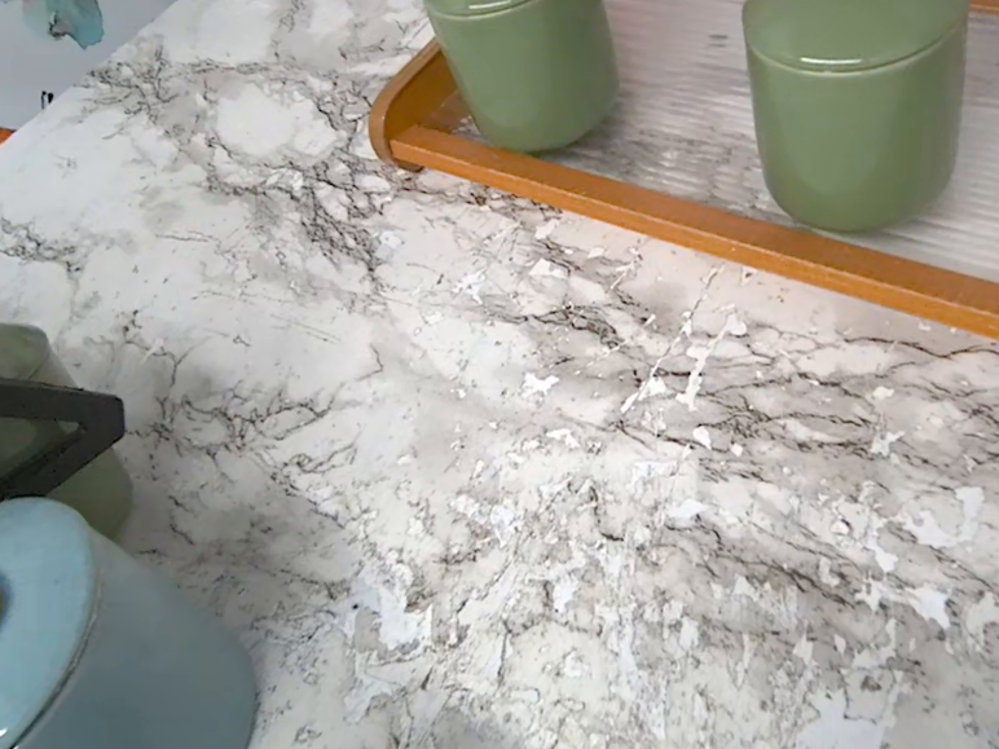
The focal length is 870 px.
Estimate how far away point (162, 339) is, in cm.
41.9
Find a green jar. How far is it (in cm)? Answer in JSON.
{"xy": [515, 1], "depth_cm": 34.6}
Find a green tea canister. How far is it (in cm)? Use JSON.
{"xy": [859, 7], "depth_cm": 27.6}
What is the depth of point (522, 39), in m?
0.36
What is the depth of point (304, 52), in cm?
55.5
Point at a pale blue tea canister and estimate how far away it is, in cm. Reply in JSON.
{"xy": [40, 675], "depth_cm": 21.8}
